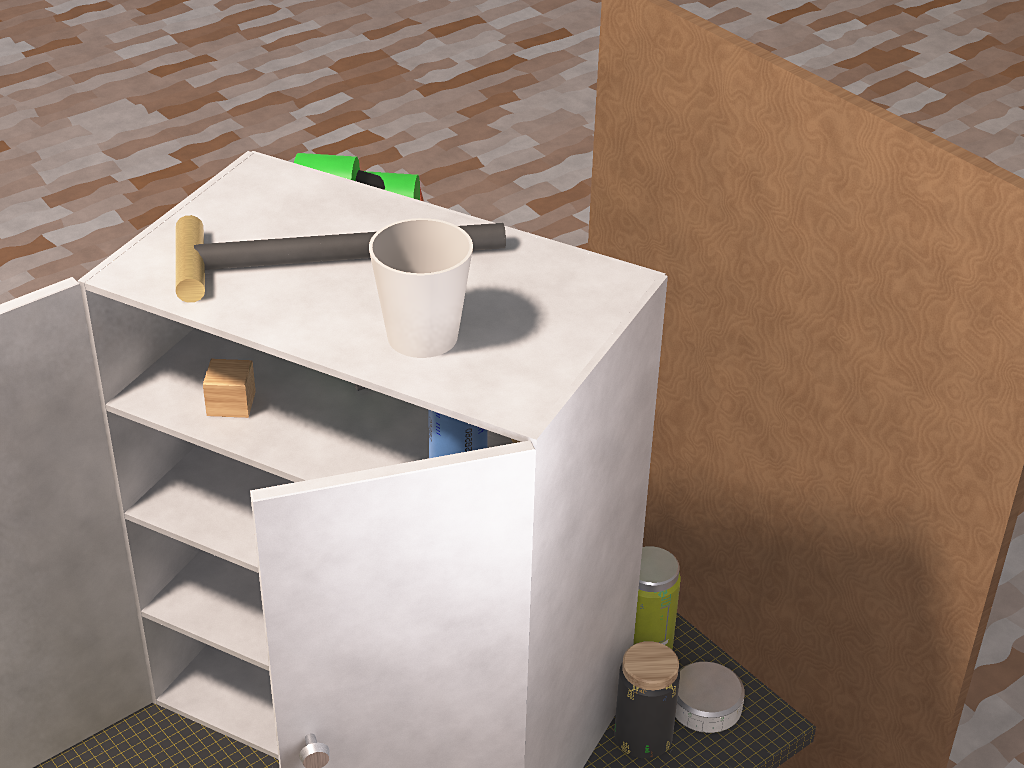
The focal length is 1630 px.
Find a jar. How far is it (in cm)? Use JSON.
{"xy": [647, 700], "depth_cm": 178.3}
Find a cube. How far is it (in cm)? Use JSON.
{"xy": [229, 388], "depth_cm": 158.9}
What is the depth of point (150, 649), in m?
1.848
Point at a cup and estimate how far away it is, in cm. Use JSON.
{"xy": [421, 297], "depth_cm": 140.0}
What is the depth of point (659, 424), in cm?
242.0
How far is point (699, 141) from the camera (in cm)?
210.7
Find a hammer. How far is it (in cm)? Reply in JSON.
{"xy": [281, 251], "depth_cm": 154.7}
